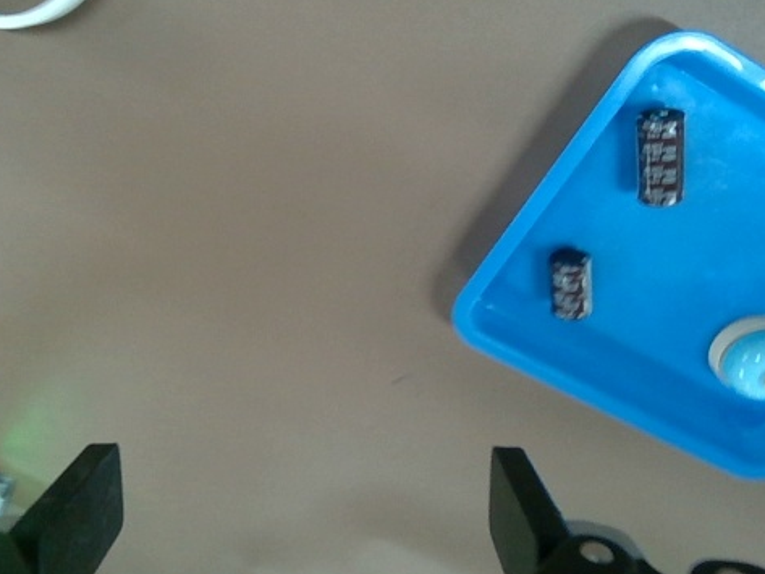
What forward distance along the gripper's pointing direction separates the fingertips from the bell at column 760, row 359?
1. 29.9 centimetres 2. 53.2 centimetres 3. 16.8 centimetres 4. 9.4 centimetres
1
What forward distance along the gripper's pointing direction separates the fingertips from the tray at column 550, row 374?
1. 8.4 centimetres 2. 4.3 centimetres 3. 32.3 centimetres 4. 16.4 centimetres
3
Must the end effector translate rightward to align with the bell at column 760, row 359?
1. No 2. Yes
2
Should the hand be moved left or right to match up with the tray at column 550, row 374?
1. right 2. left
1
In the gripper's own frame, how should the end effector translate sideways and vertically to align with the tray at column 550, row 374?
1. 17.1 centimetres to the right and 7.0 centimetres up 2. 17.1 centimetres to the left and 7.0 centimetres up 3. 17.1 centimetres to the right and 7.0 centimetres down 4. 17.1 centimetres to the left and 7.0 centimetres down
3
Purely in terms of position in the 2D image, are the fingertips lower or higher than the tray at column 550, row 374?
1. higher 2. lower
2
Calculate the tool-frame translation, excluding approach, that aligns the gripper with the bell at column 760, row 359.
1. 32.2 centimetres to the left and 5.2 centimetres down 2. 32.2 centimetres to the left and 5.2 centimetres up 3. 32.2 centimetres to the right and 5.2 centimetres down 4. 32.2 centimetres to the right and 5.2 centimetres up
3
